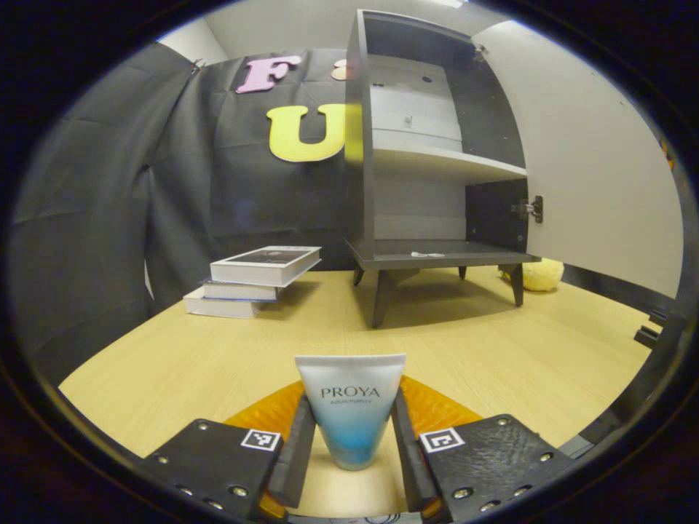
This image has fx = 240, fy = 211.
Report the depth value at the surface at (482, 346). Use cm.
30.8 cm

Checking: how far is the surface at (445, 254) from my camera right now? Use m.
0.386 m

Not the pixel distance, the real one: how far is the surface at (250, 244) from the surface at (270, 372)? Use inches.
25.1 in

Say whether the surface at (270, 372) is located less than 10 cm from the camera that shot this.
No

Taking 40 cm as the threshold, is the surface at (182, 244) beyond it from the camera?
Yes

